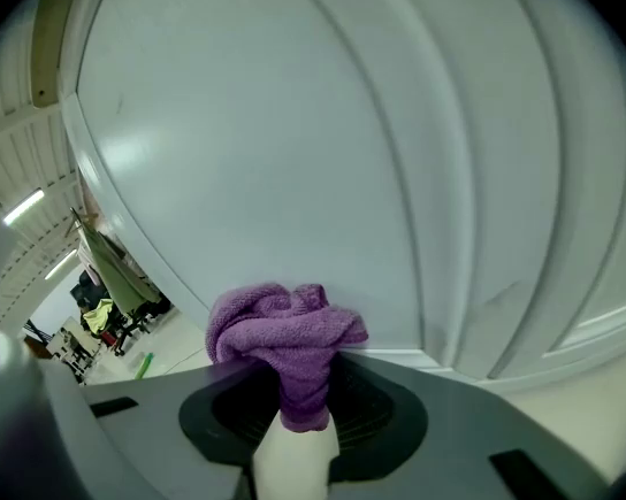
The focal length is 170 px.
* **how much farther the point at (x=147, y=232) is than the point at (x=334, y=229):** 0.051 m.
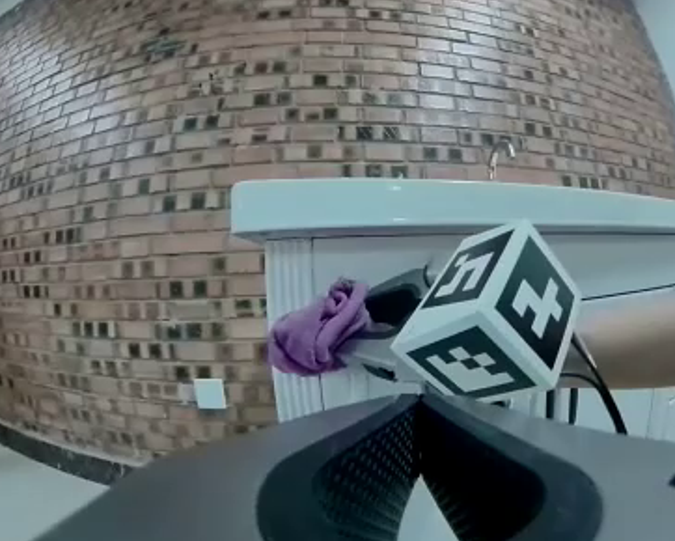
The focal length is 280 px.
* **how much farther the cloth at (x=316, y=332) is than the point at (x=487, y=275):** 0.113 m.
